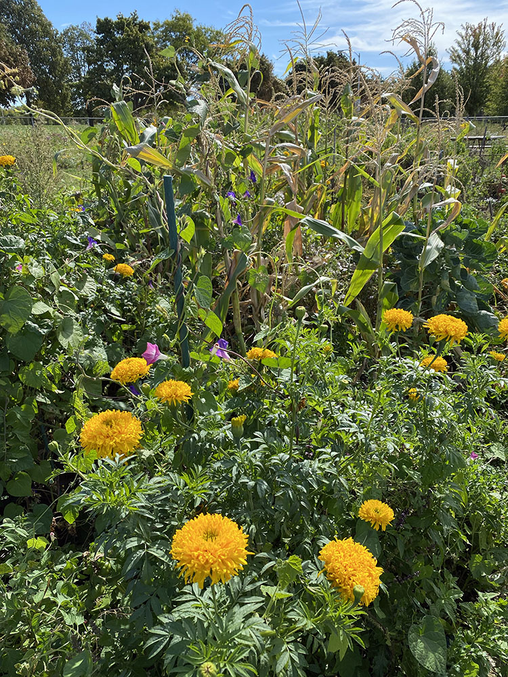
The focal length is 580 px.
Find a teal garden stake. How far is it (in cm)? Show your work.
Location: (177, 269)
Edge pixels: (166, 175), (187, 365)
Size in pixels = √((187 − 166)² + (365 − 175)²) = 191 px
Real size ≈ 76.3 cm
Depth = focal length × real size ÷ size in pixels = 580 × 76.3 ÷ 191 = 231.7 cm
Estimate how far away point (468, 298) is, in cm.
343.7
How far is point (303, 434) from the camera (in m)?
2.141
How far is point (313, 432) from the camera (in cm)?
214.1
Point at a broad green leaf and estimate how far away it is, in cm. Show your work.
Location: (373, 254)
Edge pixels: (344, 304), (397, 214)
Size in pixels = √((397 − 344)² + (304 − 214)²) = 104 px
Real size ≈ 56.9 cm
Depth = focal length × real size ÷ size in pixels = 580 × 56.9 ÷ 104 = 317.3 cm
